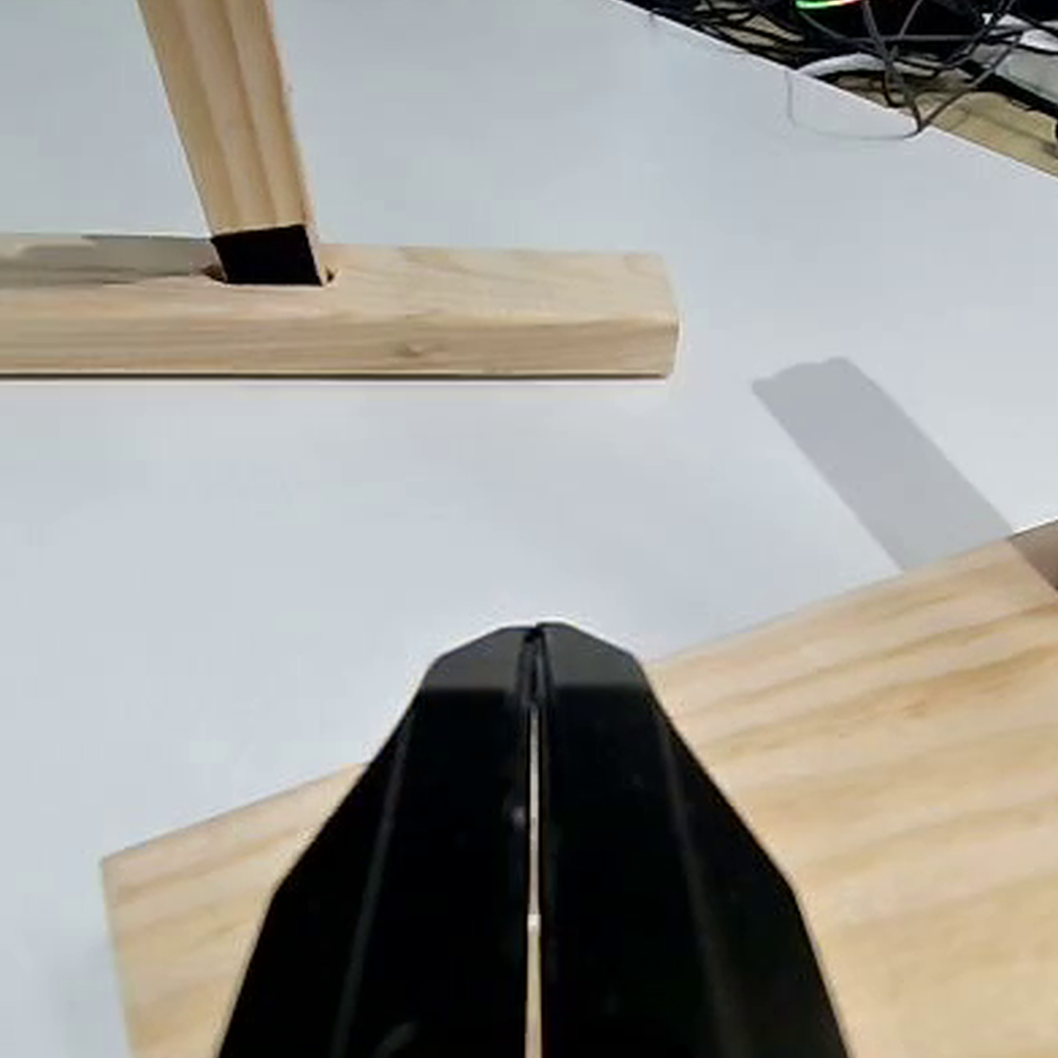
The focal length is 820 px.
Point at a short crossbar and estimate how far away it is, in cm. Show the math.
Position in the image: (209, 60)
Opposite edges: (169, 101), (283, 77)
Span in pixels = √((283 - 169)² + (101 - 77)²) = 116 px
True span ≈ 2.7 cm
Depth = focal length × true span / span in pixels = 820 × 2.7 / 116 = 19.1 cm
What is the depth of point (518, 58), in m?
0.413
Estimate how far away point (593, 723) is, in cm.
7.7
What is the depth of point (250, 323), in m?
0.215
